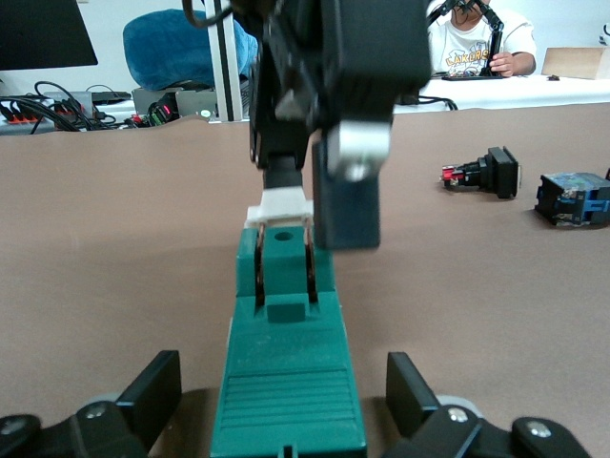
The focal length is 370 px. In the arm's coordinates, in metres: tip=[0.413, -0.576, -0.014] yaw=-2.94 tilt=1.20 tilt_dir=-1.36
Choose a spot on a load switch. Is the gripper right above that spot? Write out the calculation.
Load switch: at (286, 323)
Spot straight below the gripper: (284, 372)
Gap right in the image ~ 0.004 m
Gap up in the image ~ -0.010 m (measured parallel to the ground, though from here the point appears above the landing spot)
Image right, in the arm's axes = (cos(yaw), sin(yaw)) = (cos(-2.94), sin(-2.94)) = (-0.980, -0.200)
Image up, in the arm's axes = (-sin(yaw), cos(yaw)) = (0.200, -0.980)
Move = gap right * image right + gap up * image up = 0.004 * (-0.980, -0.200) + (-0.010) * (0.200, -0.980) = (-0.006, 0.009) m
New position = tip + move = (0.413, -0.576) + (-0.006, 0.009) = (0.407, -0.567) m
Distance to move = sqrt((-0.006)**2 + 0.009**2) = 0.011 m
Lined up (within 0.02 m)? 0.011 < 0.02, so yes
